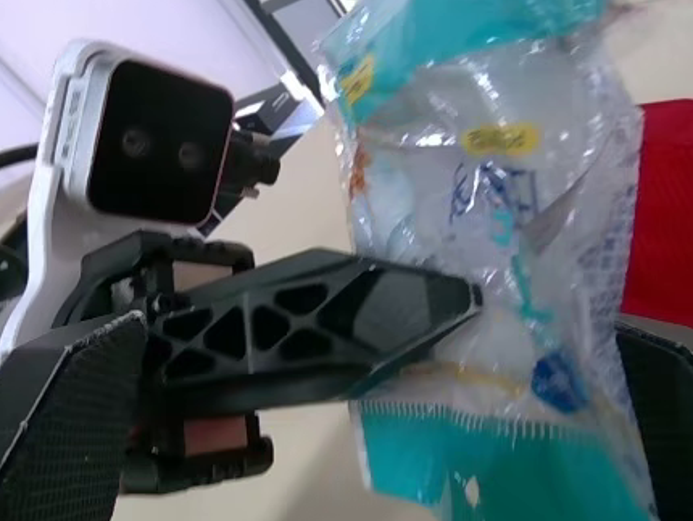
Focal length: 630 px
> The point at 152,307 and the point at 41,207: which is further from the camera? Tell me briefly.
The point at 41,207 lies farther out.
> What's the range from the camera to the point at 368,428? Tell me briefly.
Approximately 0.110 m.
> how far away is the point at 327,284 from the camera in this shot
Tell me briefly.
Roughly 0.108 m from the viewpoint.
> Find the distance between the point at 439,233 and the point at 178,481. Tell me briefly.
Estimated: 0.077 m.
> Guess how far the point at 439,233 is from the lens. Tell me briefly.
The depth is 0.099 m.
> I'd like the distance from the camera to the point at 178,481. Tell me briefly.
Approximately 0.128 m.
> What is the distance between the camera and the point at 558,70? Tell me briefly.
It's roughly 0.089 m from the lens.
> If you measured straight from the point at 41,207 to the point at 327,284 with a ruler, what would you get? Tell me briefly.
Roughly 0.091 m.
